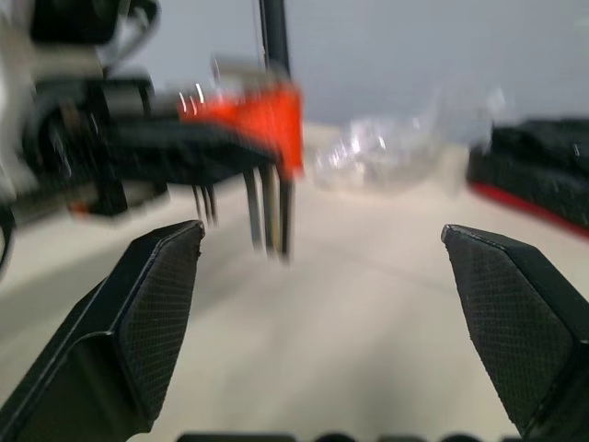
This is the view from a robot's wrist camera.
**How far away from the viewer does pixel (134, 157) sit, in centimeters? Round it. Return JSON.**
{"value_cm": 13}

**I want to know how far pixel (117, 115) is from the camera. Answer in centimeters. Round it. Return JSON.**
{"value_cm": 13}

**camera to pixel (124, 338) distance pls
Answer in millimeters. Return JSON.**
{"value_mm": 59}

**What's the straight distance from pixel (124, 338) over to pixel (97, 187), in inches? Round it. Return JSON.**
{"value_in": 4}

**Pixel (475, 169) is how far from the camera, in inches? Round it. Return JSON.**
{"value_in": 17}

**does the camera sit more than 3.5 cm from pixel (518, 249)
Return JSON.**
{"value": true}

